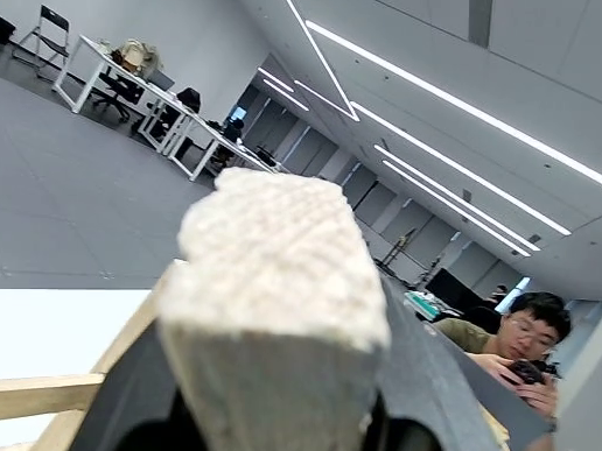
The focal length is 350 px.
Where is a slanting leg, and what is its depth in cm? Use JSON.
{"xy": [275, 333], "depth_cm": 5.1}
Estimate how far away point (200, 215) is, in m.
0.067
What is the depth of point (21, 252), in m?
1.504
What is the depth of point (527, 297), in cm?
123.5
